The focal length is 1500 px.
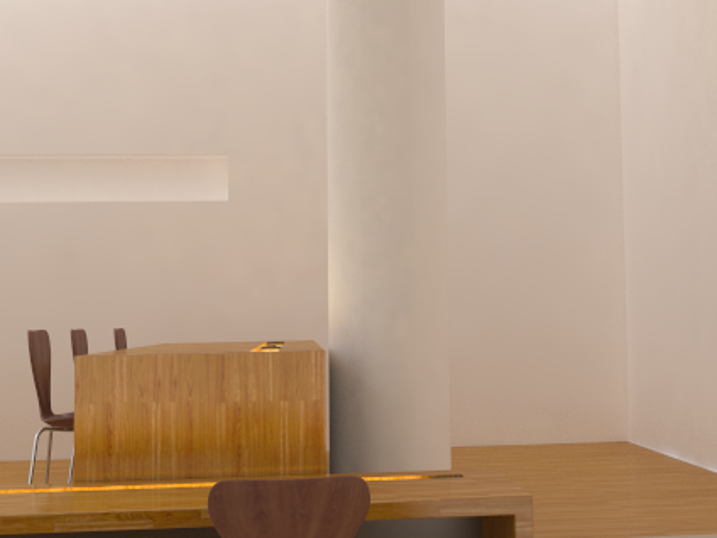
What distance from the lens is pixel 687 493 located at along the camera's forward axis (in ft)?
19.3

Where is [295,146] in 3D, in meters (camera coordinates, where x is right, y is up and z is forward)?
(-0.35, 0.69, 8.44)

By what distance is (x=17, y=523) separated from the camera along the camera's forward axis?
3.93m

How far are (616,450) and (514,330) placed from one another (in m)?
0.97

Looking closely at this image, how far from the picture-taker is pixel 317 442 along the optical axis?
475 cm

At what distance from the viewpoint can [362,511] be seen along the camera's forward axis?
373 cm

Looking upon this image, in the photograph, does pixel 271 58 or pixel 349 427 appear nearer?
pixel 349 427

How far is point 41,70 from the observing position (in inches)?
331

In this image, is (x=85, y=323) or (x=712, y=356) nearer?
(x=712, y=356)

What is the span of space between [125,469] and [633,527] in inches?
65.2

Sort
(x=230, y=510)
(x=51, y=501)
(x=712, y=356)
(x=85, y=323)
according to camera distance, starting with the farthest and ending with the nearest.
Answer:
1. (x=85, y=323)
2. (x=712, y=356)
3. (x=51, y=501)
4. (x=230, y=510)

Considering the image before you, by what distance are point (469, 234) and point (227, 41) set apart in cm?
173

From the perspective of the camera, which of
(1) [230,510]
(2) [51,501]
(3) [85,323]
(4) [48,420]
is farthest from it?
(3) [85,323]

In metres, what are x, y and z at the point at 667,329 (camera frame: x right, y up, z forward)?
(1.56, -0.31, 7.52)

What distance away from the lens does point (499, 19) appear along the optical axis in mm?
8515

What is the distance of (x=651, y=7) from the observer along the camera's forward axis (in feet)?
25.3

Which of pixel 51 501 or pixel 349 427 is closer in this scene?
pixel 51 501

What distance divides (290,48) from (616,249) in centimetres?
217

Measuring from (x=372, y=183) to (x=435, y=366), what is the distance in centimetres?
67

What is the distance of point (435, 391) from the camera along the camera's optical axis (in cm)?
525

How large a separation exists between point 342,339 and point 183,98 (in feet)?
11.5

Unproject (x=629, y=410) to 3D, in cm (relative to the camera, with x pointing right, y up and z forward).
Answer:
(153, -80, 843)

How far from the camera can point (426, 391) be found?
5224 millimetres
